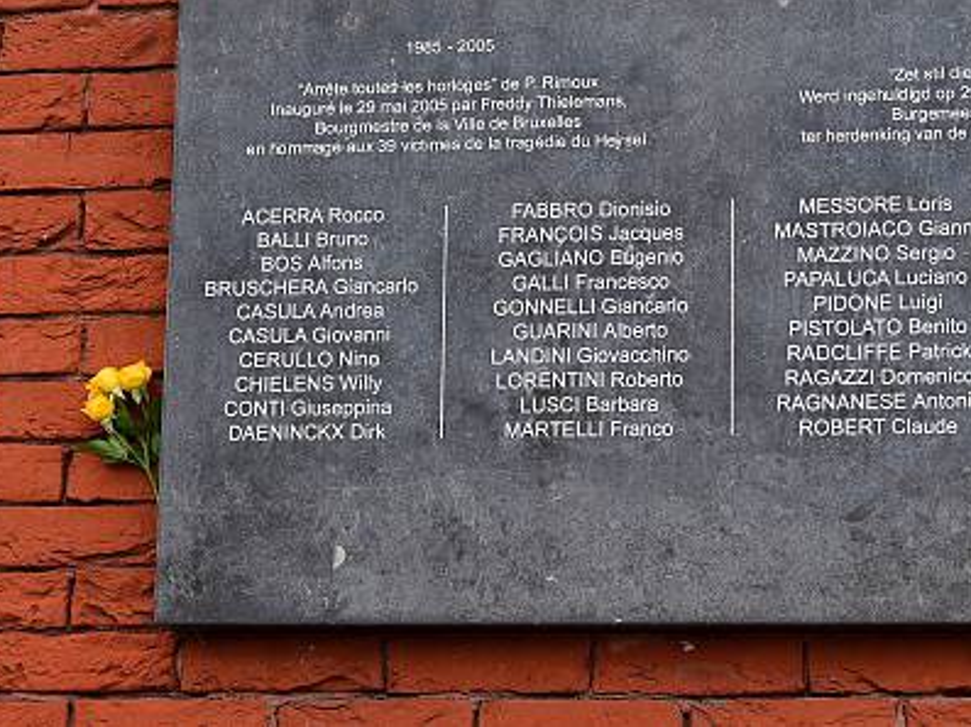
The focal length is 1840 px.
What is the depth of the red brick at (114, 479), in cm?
278.1
